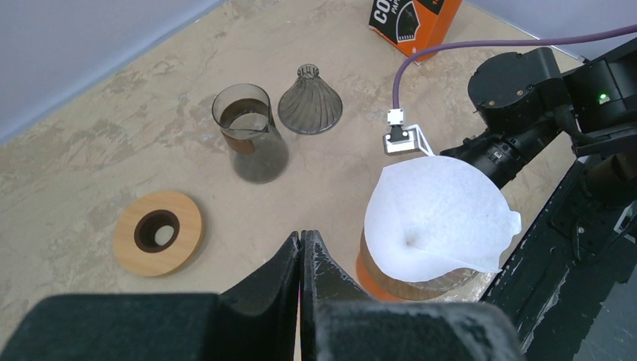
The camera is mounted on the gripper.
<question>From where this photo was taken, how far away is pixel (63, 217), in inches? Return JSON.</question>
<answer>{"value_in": 18.6}</answer>
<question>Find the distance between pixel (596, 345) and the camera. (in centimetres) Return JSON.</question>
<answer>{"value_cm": 38.4}</answer>
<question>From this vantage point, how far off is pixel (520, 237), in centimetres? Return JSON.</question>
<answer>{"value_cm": 45.1}</answer>
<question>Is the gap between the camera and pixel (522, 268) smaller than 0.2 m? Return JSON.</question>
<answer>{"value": false}</answer>
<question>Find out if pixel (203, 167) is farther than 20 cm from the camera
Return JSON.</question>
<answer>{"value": true}</answer>
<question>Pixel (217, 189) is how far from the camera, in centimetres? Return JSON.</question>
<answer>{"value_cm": 48.8}</answer>
